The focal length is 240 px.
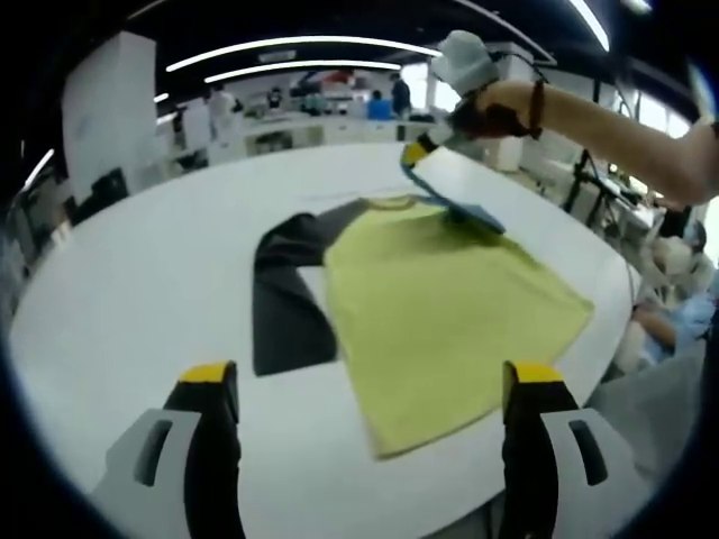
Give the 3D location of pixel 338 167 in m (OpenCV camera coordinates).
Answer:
(-0.090, -0.294, 0.686)

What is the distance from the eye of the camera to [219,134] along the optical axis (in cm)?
167.7

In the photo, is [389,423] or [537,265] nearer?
[389,423]

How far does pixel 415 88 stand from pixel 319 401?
640.2 cm

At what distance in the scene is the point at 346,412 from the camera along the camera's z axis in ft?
0.576

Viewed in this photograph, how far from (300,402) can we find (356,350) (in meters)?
0.075

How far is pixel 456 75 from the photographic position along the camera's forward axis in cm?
18.4

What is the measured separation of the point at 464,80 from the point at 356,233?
278 millimetres

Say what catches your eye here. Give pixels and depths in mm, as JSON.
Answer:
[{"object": "shirt", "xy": [449, 303], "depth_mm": 273}]

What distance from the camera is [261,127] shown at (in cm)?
200.0

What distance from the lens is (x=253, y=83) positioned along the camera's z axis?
13.335ft

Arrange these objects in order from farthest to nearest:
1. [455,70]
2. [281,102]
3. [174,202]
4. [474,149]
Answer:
[281,102]
[474,149]
[174,202]
[455,70]

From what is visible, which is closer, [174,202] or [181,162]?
[174,202]

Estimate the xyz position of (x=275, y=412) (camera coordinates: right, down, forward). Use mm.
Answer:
(-81, 131, 169)

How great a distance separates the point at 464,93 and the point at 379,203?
29.5 cm

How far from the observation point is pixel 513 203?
553 millimetres

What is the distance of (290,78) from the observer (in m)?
4.265

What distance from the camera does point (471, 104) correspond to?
201mm
